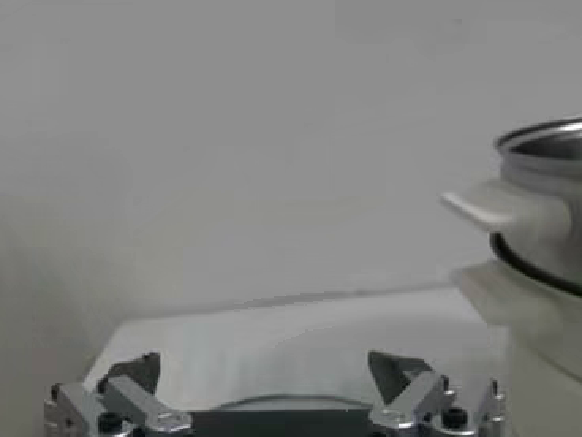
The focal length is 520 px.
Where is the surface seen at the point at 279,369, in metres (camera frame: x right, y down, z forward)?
(-0.013, 0.154, 0.528)

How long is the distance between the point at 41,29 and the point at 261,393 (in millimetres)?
491

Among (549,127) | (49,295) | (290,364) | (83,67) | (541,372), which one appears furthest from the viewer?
(49,295)

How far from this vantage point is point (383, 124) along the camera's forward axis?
642 millimetres

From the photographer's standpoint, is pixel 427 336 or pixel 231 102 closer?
pixel 427 336

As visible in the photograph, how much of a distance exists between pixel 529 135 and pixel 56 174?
20.91 inches

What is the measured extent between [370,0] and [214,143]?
24.2 centimetres

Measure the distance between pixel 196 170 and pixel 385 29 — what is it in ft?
0.903

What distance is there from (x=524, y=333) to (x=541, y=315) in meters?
0.024

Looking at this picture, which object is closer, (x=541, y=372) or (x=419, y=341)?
(x=541, y=372)

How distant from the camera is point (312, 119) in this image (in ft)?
2.095

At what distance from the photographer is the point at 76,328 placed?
688 mm

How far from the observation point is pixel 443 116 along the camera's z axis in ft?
2.110

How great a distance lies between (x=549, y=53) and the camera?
630 millimetres

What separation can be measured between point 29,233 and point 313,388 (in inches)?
16.86

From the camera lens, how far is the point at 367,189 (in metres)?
0.660

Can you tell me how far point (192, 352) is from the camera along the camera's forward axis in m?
0.578

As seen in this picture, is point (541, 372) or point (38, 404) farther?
point (38, 404)

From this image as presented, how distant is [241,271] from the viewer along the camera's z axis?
678mm

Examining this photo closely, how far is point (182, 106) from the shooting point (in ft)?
2.064

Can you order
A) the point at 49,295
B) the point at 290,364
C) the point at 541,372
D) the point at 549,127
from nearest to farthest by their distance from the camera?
the point at 541,372
the point at 549,127
the point at 290,364
the point at 49,295

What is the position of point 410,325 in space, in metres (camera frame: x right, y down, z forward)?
(0.133, 0.121, 0.597)

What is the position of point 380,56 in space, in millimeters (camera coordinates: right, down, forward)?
(102, -188, 624)
